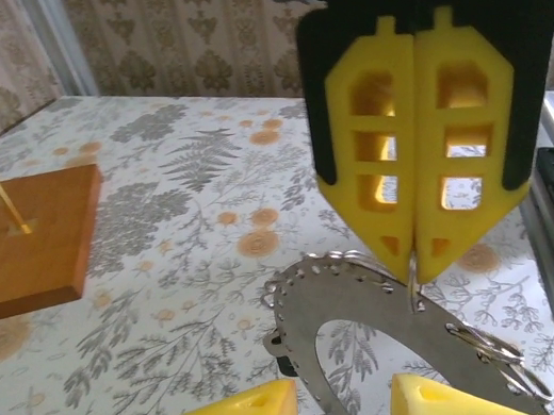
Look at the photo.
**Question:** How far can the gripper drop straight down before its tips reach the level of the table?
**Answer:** 6.8 in

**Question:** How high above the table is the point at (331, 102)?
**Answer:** 8.8 in

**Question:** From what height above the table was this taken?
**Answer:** 10.3 in

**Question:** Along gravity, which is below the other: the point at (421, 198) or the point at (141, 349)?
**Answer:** The point at (141, 349)

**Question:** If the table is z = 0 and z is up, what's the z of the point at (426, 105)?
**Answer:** 8.8 in

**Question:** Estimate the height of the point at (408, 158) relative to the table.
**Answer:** 8.4 in

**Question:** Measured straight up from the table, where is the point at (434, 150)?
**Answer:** 8.5 in

